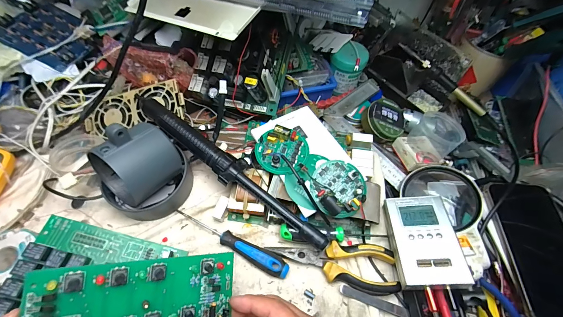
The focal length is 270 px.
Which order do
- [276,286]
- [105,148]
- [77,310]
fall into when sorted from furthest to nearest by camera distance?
[276,286] → [105,148] → [77,310]

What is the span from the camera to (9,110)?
0.411 m

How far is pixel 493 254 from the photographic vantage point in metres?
0.348

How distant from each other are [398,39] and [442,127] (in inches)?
7.24

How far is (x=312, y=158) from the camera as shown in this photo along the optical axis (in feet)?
1.202

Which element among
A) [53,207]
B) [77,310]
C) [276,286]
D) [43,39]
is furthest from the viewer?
[43,39]

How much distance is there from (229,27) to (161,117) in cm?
14.7

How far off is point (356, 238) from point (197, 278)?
0.671 feet

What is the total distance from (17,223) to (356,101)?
50.5 centimetres

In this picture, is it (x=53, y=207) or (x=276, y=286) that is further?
(x=53, y=207)

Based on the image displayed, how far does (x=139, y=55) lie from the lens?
38.0 cm

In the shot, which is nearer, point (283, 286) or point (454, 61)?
point (283, 286)

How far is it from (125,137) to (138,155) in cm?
2.4

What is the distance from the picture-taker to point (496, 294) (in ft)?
1.083

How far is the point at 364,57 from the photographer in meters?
0.452

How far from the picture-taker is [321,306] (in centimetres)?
31.5

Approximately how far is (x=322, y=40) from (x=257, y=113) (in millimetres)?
184

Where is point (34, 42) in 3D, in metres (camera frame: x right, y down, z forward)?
(-0.371, -0.174, 0.412)

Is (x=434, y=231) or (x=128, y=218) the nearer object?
(x=434, y=231)

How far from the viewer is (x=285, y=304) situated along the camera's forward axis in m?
0.260

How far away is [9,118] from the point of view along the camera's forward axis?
413 millimetres

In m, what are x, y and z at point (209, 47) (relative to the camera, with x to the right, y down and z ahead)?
(-0.105, -0.163, 0.400)

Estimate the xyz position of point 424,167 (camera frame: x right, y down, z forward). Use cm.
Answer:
(20.5, 1.2, 39.4)
